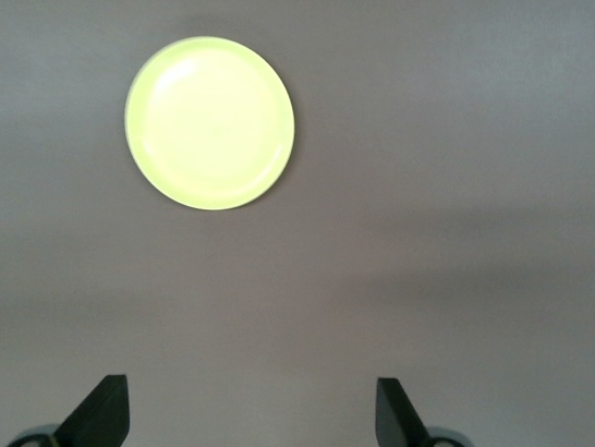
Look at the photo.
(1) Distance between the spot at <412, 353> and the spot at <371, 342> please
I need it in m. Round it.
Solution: Roughly 0.06 meters
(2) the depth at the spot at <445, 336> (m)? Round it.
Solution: Roughly 0.54 meters
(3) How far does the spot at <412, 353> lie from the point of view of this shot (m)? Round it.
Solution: Roughly 0.55 meters
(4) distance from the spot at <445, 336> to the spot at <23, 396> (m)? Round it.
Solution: Roughly 0.57 meters
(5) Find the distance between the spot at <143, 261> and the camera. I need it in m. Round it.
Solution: Roughly 0.51 meters
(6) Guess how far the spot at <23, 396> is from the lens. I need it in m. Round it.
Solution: Roughly 0.55 meters
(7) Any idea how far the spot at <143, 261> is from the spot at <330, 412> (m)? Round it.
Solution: Roughly 0.32 meters
